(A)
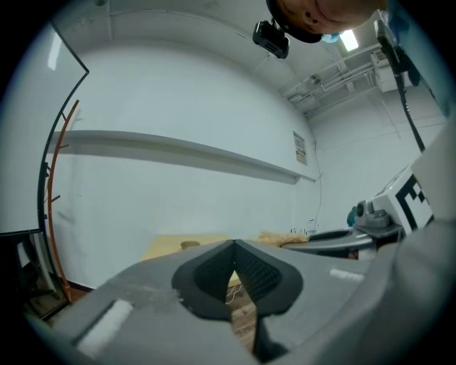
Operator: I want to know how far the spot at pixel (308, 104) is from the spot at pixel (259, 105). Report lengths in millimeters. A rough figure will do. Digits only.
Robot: 1326
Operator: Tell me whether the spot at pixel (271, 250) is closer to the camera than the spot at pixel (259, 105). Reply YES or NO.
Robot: YES
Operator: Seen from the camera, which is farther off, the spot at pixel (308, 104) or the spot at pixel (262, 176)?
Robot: spot at pixel (308, 104)
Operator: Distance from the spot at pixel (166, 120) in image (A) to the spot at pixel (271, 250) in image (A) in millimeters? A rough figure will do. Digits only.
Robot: 933
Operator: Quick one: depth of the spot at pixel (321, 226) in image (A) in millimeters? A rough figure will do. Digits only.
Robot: 1526
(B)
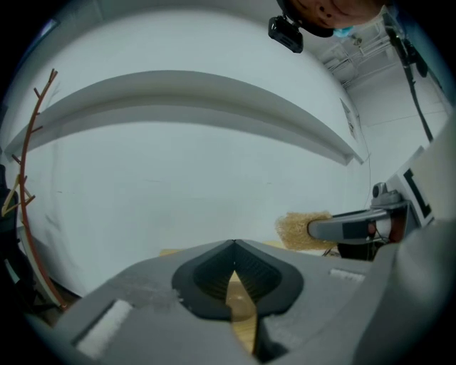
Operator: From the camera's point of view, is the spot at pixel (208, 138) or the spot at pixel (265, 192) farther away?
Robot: spot at pixel (265, 192)
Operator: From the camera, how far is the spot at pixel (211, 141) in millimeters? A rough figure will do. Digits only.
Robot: 457
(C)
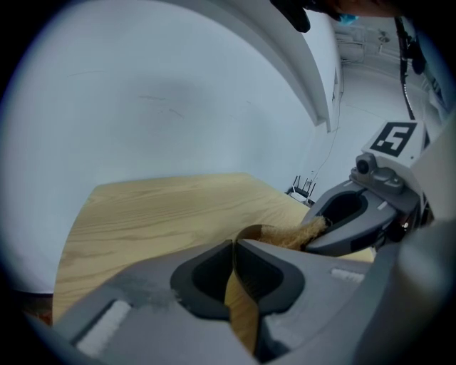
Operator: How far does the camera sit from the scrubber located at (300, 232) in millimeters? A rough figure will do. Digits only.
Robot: 96
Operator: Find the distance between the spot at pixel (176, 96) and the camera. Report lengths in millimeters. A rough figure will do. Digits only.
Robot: 234
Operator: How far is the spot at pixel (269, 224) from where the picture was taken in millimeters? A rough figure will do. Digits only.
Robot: 223
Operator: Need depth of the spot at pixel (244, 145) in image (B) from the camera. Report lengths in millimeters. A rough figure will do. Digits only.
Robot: 507
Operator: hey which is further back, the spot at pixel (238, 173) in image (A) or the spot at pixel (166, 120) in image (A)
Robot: spot at pixel (238, 173) in image (A)
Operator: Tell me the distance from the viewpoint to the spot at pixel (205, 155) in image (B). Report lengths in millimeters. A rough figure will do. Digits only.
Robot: 452
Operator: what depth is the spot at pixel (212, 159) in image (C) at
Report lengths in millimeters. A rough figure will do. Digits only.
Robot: 411
